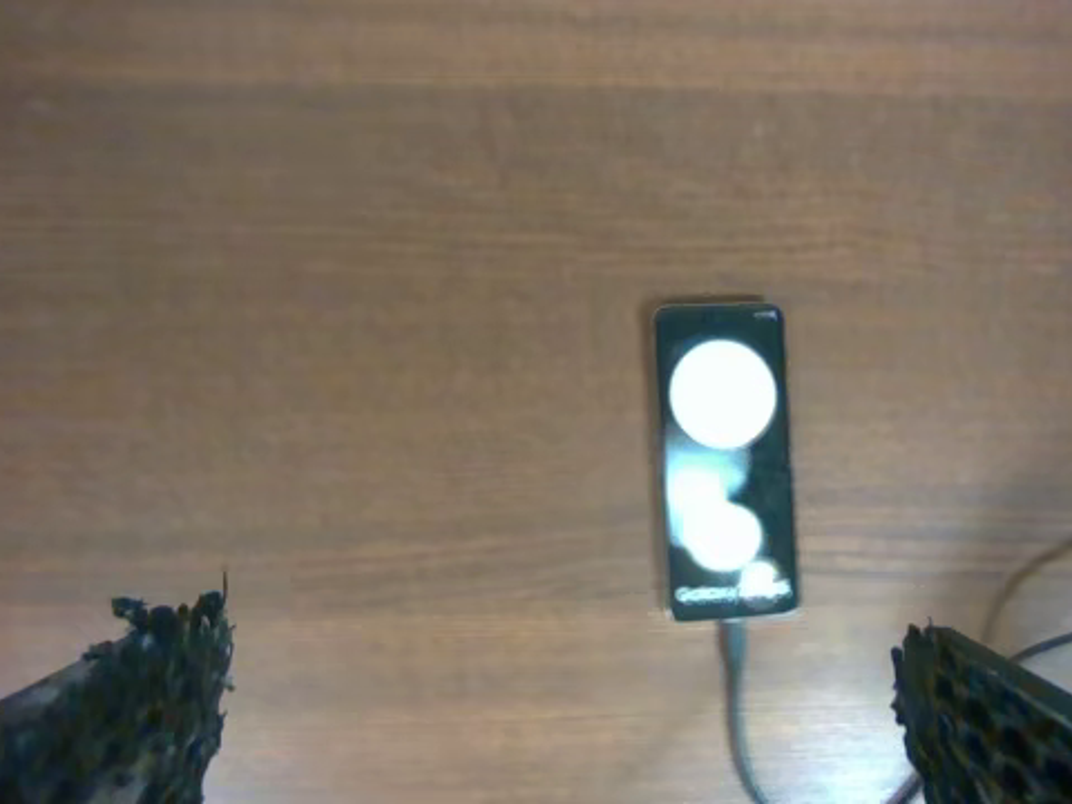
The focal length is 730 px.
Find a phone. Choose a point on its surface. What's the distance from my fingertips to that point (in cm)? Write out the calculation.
Where the fingertips would meet: at (569, 659), depth ~ 9.5 cm
Phone: at (726, 481), depth ~ 38.3 cm
Ahead = object depth - fingertip depth = 38.3 - 9.5 = 28.8 cm
Right of the fingertips ~ 8.0 cm
Down from the fingertips ~ 0.7 cm
Distance = sqrt(ahead**2 + right**2 + down**2) = sqrt(28.8**2 + 8.0**2 + 0.7**2) = 29.9 cm
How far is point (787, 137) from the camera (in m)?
0.405
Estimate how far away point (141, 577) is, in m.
0.362
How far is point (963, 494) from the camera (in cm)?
39.8
